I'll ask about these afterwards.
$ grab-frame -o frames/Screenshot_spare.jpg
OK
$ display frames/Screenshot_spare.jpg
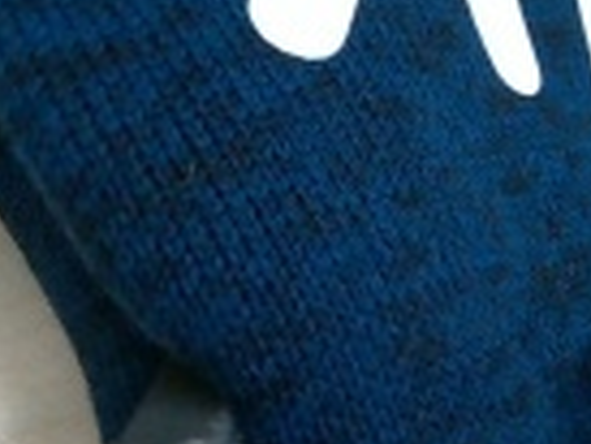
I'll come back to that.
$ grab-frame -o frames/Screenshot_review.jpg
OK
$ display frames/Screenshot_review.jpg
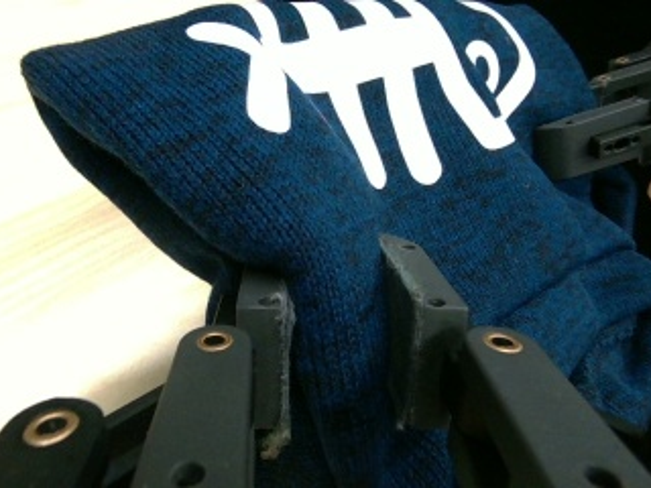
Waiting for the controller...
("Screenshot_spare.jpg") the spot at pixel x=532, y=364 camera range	9 cm.
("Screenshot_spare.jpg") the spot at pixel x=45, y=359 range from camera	12 cm.
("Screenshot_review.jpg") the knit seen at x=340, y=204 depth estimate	9 cm.
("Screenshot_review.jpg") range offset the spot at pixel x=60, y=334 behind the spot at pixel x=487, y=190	3 cm.
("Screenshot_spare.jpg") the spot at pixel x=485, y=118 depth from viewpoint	9 cm.
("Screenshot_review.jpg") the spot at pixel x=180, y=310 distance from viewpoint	20 cm.
